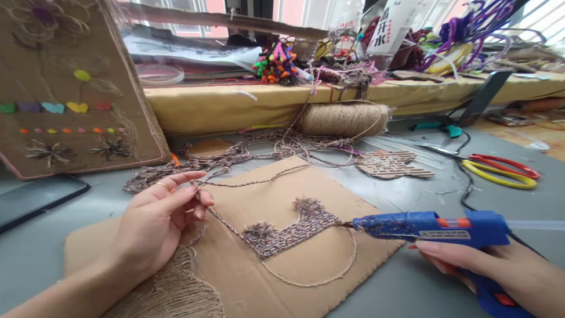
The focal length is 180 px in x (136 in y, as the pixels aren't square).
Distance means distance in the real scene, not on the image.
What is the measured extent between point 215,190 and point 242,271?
0.457 ft

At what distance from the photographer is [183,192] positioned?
17.1 cm

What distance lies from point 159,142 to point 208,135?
11.4 centimetres

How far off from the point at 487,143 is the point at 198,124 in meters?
0.654

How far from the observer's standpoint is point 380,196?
0.917ft

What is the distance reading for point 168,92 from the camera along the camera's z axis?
287 millimetres

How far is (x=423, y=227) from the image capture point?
15.4cm

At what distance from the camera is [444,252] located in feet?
0.451

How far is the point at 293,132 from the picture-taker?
40.9 cm

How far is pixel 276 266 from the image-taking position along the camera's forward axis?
165 millimetres

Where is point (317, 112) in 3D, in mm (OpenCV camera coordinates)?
(62, -113, 368)

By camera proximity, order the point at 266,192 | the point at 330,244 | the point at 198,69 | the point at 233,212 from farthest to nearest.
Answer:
the point at 198,69 → the point at 266,192 → the point at 233,212 → the point at 330,244

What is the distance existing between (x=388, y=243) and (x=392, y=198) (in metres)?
0.099

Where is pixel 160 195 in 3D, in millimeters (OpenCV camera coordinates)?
(-120, 47, 164)

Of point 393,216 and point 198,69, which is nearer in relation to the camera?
point 393,216

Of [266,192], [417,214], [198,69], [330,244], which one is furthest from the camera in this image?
[198,69]

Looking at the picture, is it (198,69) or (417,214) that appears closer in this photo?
(417,214)

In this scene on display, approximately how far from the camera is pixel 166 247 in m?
0.149

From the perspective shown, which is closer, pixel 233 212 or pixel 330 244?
pixel 330 244

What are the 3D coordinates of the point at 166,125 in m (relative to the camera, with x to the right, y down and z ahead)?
(-0.205, -0.077, 0.317)

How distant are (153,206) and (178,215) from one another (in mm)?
48

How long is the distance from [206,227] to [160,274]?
66 mm

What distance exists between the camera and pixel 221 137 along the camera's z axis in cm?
38.2
